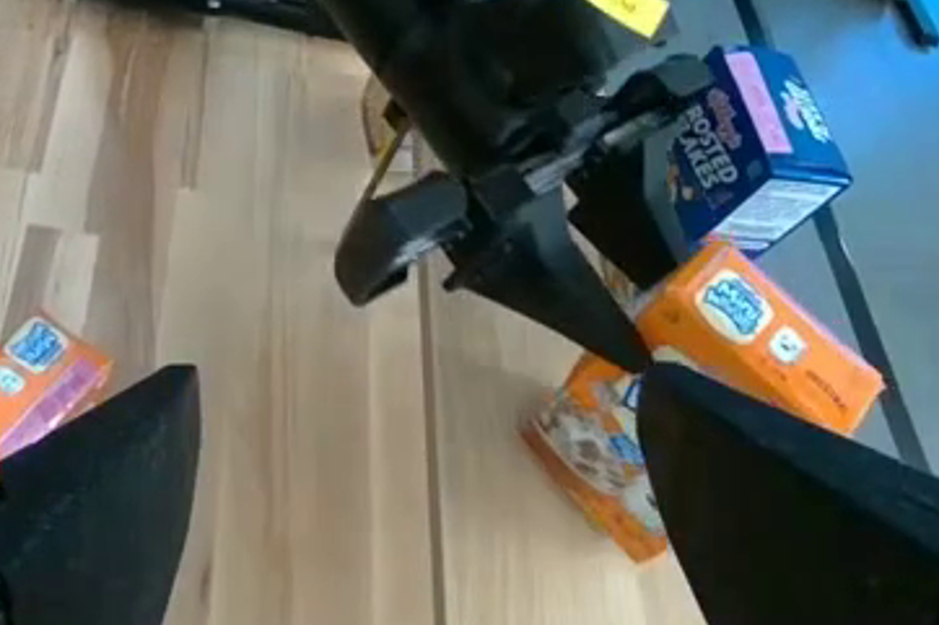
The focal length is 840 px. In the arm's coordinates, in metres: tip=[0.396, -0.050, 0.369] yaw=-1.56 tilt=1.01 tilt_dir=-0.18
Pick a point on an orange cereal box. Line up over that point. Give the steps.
Orange cereal box: pixel (717, 315)
Spot straight below the gripper: below the picture
Gap right in the picture ≈ 0.146 m
Gap up in the picture ≈ 0.097 m
Picture right, in the arm's axes = (cos(yaw), sin(yaw)) = (cos(-1.56), sin(-1.56)) = (0.011, -1.000)
Picture up, in the arm's axes = (-sin(yaw), cos(yaw)) = (1.000, 0.011)
Move = gap right × picture right + gap up × picture up = 0.146 × (0.011, -1.000) + 0.097 × (1.000, 0.011) = (0.099, -0.145) m
New position = tip + move = (0.396, -0.050) + (0.099, -0.145) = (0.495, -0.195) m
Length of the move = √(0.099² + (-0.145)²) = 0.176 m
Lined up to begin with (within 0.02 m)? 0.176 ≥ 0.02, so no
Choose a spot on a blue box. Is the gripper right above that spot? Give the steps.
Blue box: pixel (758, 169)
Spot straight below the gripper: below the picture
Gap right in the picture ≈ 0.194 m
Gap up in the picture ≈ 0.179 m
Picture right, in the arm's axes = (cos(yaw), sin(yaw)) = (cos(-1.56), sin(-1.56)) = (0.011, -1.000)
Picture up, in the arm's axes = (-sin(yaw), cos(yaw)) = (1.000, 0.011)
Move = gap right × picture right + gap up × picture up = 0.194 × (0.011, -1.000) + 0.179 × (1.000, 0.011) = (0.181, -0.192) m
New position = tip + move = (0.396, -0.050) + (0.181, -0.192) = (0.577, -0.242) m
Length of the move = √(0.181² + (-0.192)²) = 0.264 m
Lined up (within 0.02 m)? 0.264 ≥ 0.02, so no
